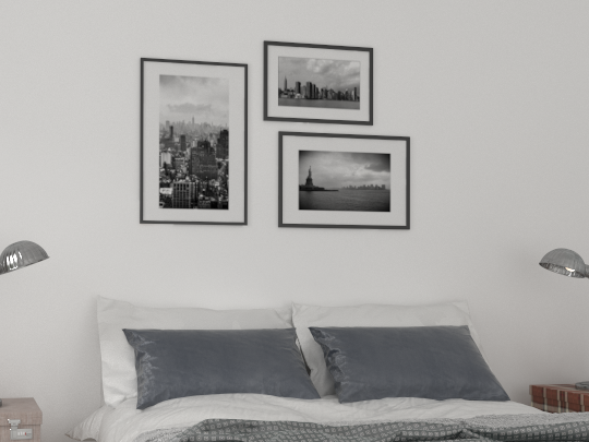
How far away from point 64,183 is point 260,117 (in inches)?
41.1

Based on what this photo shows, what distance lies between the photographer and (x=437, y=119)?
207 inches

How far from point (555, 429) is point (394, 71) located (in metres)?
2.47

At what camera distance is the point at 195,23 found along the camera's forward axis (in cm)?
485

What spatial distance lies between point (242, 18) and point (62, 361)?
1.93 meters

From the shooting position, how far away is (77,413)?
14.9 ft

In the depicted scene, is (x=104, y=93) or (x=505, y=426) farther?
(x=104, y=93)

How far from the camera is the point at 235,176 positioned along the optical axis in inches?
191

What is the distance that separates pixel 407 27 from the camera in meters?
5.22

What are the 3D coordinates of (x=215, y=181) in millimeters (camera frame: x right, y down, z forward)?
(-395, -195, 4820)

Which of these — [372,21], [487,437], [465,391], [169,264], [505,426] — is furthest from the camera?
[372,21]

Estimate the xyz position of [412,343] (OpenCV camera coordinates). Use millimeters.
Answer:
(543, 565, 4506)

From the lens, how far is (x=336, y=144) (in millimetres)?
5043

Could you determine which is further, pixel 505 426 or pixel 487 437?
pixel 505 426

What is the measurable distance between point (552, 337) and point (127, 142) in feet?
8.34

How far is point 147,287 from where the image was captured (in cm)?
468

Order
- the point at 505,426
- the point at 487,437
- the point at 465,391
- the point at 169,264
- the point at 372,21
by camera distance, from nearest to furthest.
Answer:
the point at 487,437
the point at 505,426
the point at 465,391
the point at 169,264
the point at 372,21

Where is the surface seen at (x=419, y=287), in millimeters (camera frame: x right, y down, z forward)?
(653, 352, 5158)

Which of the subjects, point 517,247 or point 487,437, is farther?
point 517,247

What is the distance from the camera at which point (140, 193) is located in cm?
469

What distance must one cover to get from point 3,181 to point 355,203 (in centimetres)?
178

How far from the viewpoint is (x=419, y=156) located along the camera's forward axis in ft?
17.1

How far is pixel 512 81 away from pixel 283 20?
1.32 m
